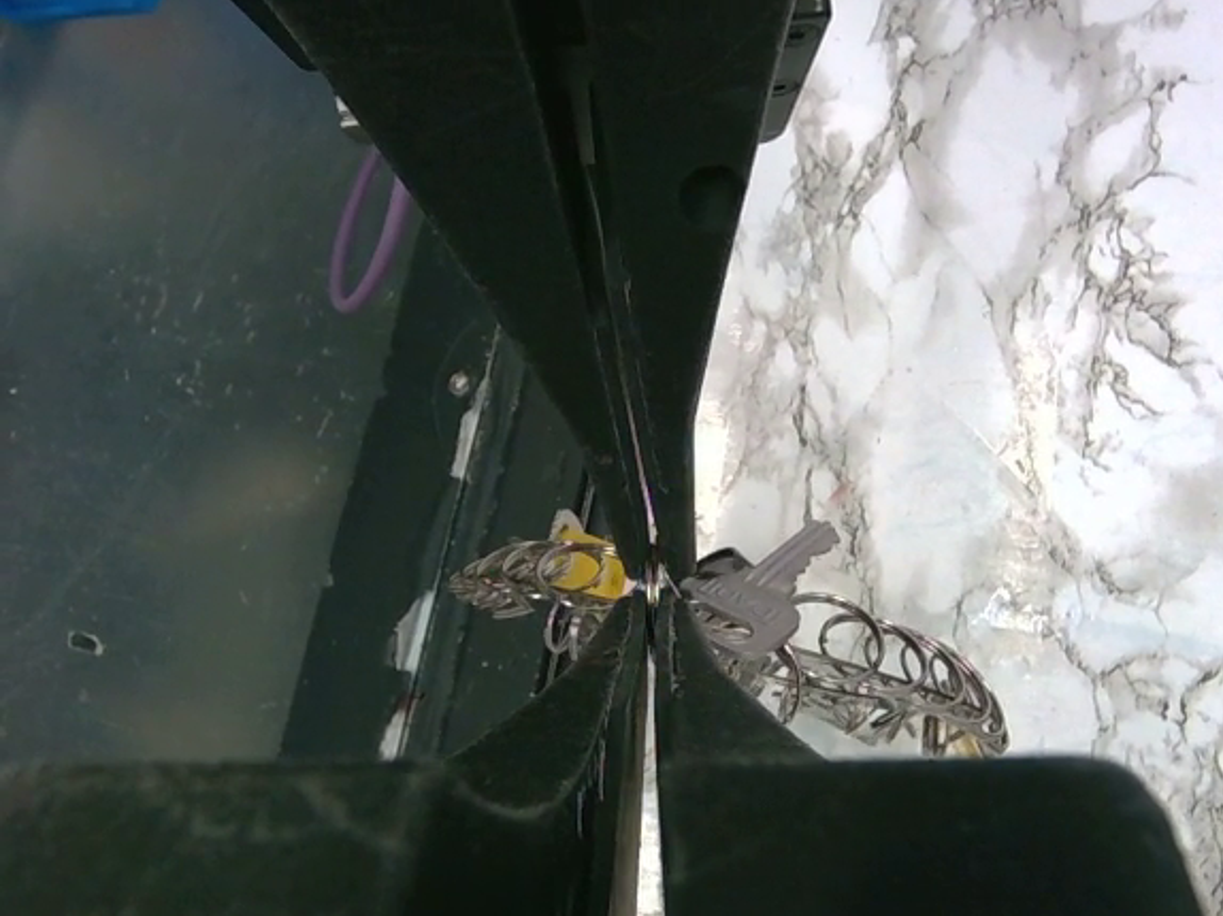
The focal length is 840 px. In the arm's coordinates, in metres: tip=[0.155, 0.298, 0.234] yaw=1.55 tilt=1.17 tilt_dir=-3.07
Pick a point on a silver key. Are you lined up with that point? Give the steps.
Silver key: pixel (751, 597)
Going straight down, the gripper lands at: (776, 696)
Gap right in the image ≈ 0.016 m (measured in the arm's xy plane; from this camera angle, the point appears left of the landing spot)
Gap up in the image ≈ 0.005 m
Image right, in the arm's axes = (cos(yaw), sin(yaw)) = (cos(1.55), sin(1.55)) = (0.021, 1.000)
Image up, in the arm's axes = (-sin(yaw), cos(yaw)) = (-1.000, 0.021)
Move = gap right × image right + gap up × image up = 0.016 × (0.021, 1.000) + 0.005 × (-1.000, 0.021) = (-0.005, 0.016) m
Target = tip + move = (0.155, 0.298) + (-0.005, 0.016) = (0.150, 0.314) m
Distance to move = √((-0.005)² + 0.016²) = 0.017 m
Lined up (within 0.02 m)? 0.017 < 0.02, so yes
